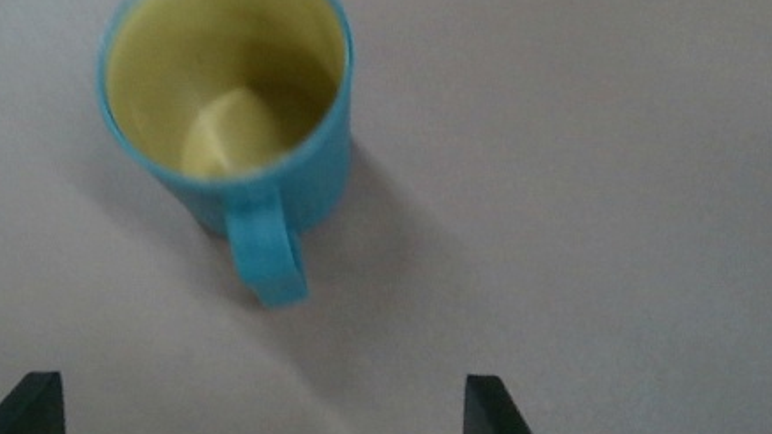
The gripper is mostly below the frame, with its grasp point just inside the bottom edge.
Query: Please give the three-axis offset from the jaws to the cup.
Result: The three-part move needed to put the fingertips on the cup is 2.4 centimeters left, 9.1 centimeters up and 12.5 centimeters forward.
